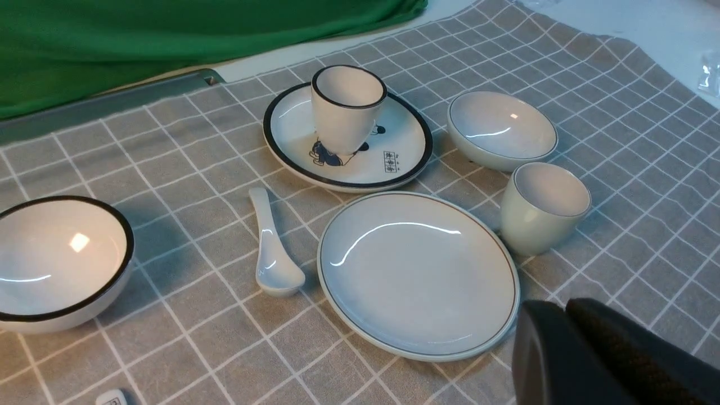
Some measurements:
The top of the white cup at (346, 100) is 0.084 metres above the work surface.
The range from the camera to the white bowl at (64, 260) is 0.395 metres.
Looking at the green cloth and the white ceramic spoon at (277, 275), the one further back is the green cloth.
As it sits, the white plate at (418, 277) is 0.017 metres tall.
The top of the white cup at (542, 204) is 0.076 metres above the work surface.
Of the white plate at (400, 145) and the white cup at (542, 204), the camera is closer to the white cup.
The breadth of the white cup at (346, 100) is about 0.067 metres.
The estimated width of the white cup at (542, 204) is 0.071 metres.
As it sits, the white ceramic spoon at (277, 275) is 0.021 metres tall.
